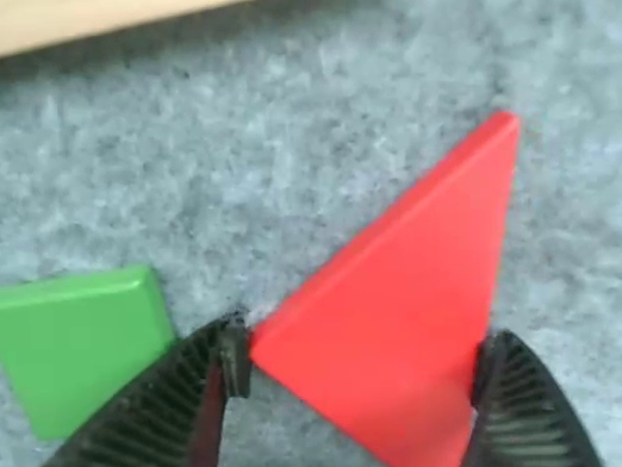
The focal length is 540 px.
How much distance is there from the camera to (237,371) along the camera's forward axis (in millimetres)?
102

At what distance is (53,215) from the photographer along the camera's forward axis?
10.4 cm

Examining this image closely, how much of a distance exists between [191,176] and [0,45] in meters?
0.037

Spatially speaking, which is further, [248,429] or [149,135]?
[248,429]

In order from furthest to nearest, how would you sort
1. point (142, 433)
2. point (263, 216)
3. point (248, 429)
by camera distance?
point (248, 429) > point (263, 216) > point (142, 433)

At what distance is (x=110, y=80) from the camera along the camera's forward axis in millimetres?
94

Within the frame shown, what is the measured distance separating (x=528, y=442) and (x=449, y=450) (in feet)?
0.133

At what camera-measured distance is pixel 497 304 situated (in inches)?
4.49

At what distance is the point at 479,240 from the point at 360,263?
0.022 m

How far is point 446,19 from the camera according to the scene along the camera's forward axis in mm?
91

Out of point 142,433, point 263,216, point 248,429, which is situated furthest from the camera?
point 248,429

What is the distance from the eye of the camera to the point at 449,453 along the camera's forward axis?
122 millimetres

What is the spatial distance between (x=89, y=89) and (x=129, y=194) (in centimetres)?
2.0

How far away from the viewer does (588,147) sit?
0.100 metres

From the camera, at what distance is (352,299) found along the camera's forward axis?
0.331 ft

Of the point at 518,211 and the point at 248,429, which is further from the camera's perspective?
the point at 248,429

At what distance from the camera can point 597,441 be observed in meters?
0.131

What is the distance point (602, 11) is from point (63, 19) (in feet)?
0.287

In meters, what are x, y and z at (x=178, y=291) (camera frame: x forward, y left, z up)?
(0.111, 0.028, -0.012)

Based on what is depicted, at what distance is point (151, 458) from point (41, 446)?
0.066 meters

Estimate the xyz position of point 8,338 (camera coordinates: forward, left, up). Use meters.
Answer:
(0.105, 0.059, -0.021)

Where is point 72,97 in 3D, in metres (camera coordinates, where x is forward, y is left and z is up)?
(0.095, 0.043, 0.024)
